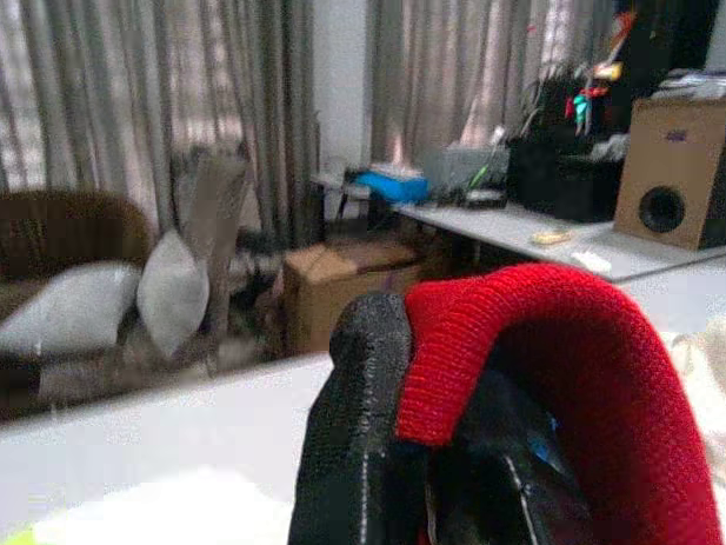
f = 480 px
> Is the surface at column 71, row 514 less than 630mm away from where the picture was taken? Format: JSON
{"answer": true}
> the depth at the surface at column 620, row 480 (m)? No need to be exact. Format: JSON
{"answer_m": 0.07}
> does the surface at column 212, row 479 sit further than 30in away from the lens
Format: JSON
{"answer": false}
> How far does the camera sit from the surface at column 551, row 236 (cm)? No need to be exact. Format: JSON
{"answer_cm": 109}
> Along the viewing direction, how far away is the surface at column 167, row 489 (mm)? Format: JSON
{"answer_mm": 390}
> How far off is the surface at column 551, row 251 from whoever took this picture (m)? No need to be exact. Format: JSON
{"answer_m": 1.02}
